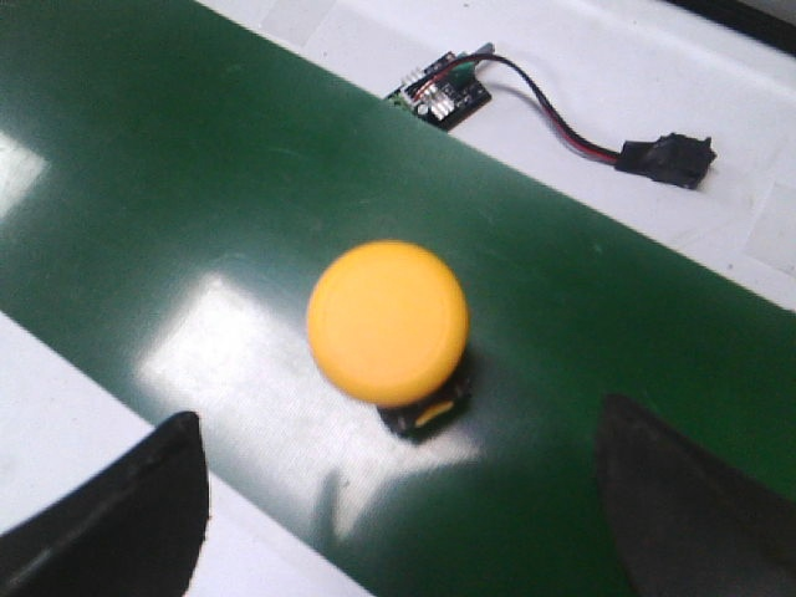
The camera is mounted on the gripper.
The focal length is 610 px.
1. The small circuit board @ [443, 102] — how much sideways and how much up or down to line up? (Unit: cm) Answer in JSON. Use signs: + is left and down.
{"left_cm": -2.0, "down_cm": -4.8}
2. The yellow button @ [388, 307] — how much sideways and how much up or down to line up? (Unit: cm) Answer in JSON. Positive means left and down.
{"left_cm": 0.5, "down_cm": -1.4}
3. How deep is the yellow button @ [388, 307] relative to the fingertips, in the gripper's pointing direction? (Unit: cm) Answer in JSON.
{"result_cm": 3.6}
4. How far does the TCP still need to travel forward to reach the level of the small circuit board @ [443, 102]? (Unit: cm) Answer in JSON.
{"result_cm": 22.2}
